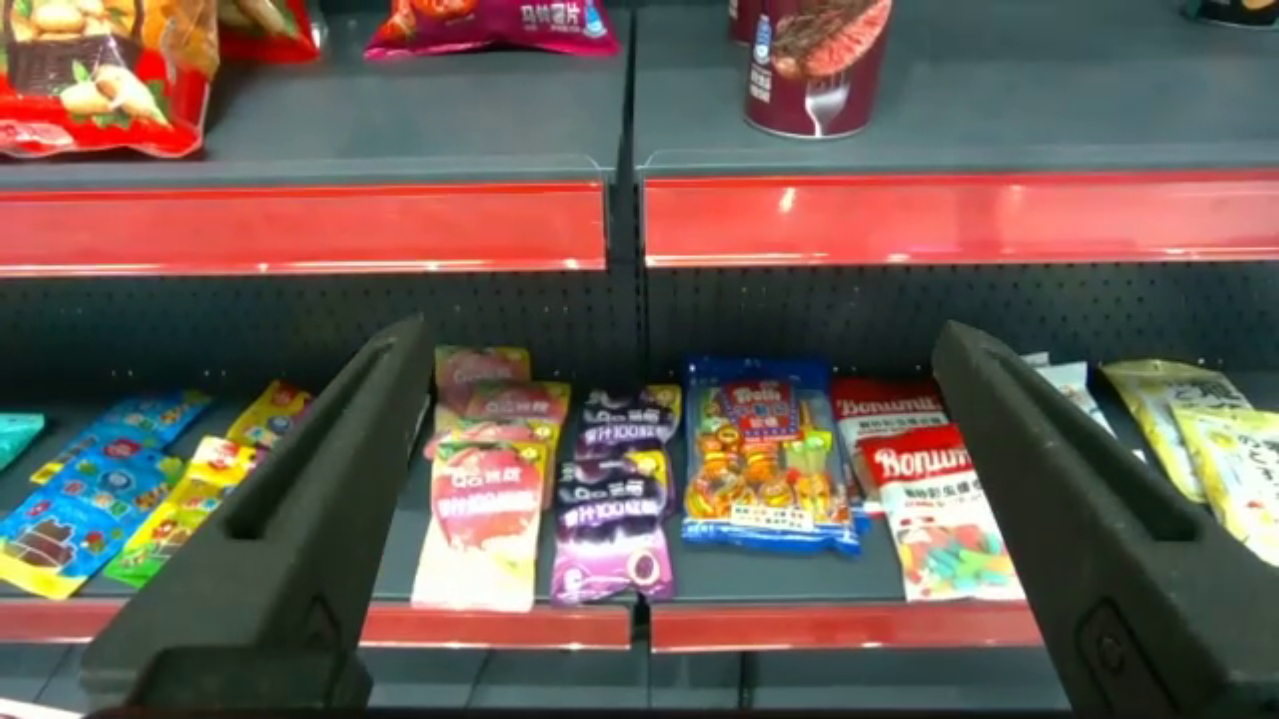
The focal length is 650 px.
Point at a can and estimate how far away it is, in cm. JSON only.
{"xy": [820, 46], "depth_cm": 29.3}
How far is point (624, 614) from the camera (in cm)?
57.0
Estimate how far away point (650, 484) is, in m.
0.652
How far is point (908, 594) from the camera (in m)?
0.580
